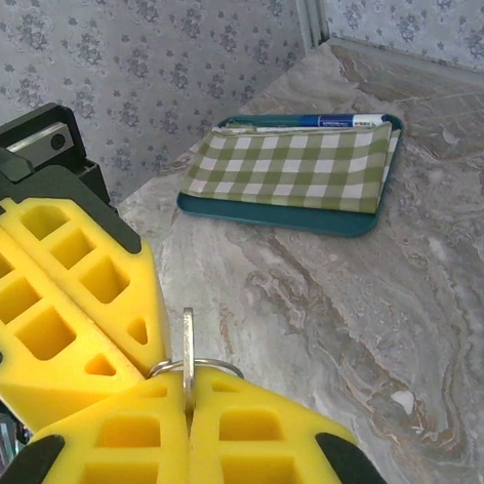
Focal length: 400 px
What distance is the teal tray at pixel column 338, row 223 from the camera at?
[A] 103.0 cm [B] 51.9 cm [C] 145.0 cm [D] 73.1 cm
[B]
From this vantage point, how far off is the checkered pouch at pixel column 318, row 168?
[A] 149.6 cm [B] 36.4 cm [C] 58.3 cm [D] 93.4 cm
[C]
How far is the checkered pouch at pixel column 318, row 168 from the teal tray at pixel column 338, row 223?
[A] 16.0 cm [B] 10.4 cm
[B]
